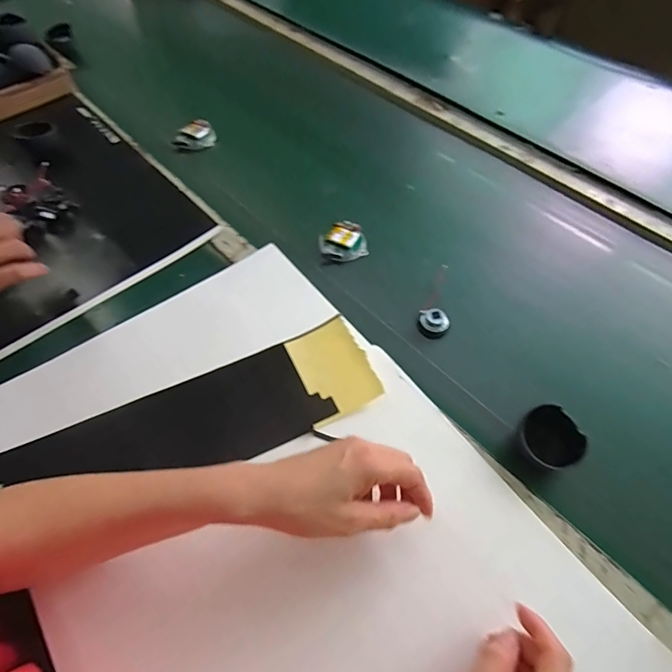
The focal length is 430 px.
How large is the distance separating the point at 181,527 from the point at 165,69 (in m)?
1.295

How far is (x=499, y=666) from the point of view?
0.290 m

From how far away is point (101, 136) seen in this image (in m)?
0.701

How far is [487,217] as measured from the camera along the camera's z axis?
1.955ft

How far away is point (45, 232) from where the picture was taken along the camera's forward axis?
0.594m

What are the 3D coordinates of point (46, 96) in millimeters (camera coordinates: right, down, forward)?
(-508, -420, 749)

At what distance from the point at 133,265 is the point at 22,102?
458mm

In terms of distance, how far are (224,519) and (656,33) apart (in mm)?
2607

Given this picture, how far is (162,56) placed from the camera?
3.807 feet

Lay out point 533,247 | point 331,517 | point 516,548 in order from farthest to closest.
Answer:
point 533,247
point 516,548
point 331,517

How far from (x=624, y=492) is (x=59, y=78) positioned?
1037 millimetres

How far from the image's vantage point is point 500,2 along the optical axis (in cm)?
212.5

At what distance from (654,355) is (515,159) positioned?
1.196 ft

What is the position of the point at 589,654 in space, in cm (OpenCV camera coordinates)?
(18.7, 23.6, 31.6)

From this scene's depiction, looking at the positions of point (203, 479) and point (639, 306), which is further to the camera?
point (639, 306)

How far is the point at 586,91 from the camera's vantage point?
758mm

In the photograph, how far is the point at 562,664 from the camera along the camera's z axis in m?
0.279

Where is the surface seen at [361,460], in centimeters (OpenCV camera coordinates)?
(1.8, 9.0, 30.8)

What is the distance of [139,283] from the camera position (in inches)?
20.99

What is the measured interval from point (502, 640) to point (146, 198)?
65.7 cm

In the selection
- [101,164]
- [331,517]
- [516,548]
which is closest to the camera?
[331,517]

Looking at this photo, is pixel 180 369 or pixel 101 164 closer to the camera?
pixel 180 369

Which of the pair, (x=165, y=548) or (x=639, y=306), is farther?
(x=639, y=306)
